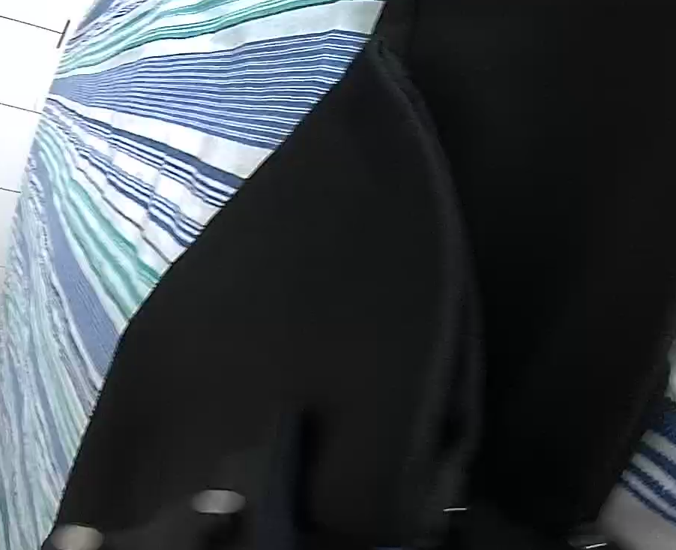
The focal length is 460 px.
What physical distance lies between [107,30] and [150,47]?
1.236ft

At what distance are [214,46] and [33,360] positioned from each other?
590 millimetres

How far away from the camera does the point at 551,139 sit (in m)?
0.09

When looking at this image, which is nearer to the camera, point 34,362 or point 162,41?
point 162,41

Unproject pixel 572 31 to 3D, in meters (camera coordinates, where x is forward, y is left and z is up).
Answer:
(0.083, -0.052, 0.054)

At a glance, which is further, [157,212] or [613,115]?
[157,212]

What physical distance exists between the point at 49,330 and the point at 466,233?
0.57m

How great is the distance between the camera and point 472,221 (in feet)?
0.33

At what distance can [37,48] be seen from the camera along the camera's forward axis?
156.8 cm

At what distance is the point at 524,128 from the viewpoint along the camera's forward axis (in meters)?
0.09

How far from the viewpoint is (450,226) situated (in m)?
0.10

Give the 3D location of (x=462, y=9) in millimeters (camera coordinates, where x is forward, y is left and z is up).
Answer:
(108, -34, 72)

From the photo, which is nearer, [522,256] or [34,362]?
[522,256]

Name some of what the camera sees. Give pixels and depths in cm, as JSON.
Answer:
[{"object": "striped bedsheet", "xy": [182, 91], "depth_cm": 28.3}, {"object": "pants", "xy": [542, 197], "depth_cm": 8.8}]

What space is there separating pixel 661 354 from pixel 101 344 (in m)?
0.36

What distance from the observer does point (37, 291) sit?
653mm

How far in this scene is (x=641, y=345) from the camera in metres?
0.07

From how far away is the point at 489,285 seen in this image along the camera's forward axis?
0.10 meters
